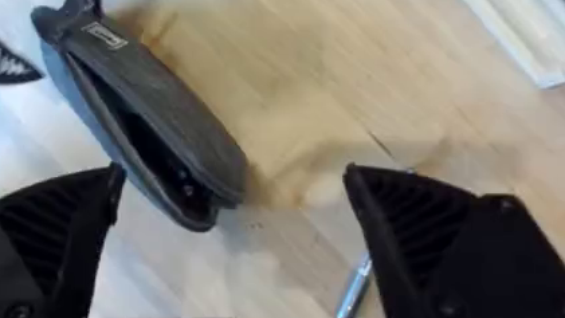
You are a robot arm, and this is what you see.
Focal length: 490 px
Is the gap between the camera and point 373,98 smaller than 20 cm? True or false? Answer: False.
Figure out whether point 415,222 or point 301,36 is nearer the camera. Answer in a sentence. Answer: Point 415,222 sits closer.
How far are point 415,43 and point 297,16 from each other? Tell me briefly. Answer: Approximately 10.5 cm.
